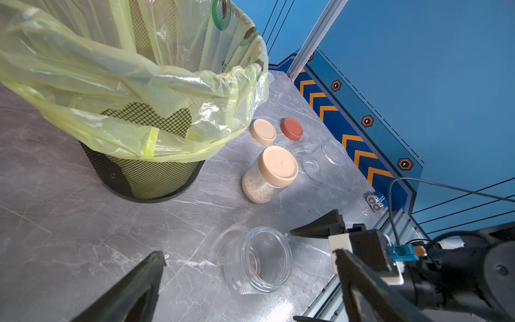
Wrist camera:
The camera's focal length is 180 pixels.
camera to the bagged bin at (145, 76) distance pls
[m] Looks like 0.114 m.
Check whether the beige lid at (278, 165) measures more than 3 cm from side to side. Yep
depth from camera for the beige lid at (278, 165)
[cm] The beige lid at (278, 165) sits about 34.6 cm away.
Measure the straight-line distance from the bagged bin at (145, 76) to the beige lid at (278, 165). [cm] It's about 26.8 cm.
